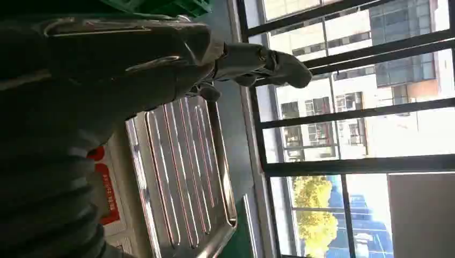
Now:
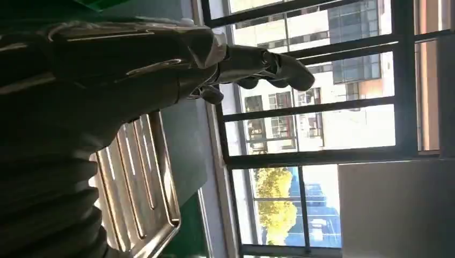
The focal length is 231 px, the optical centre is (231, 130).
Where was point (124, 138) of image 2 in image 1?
[189, 140]
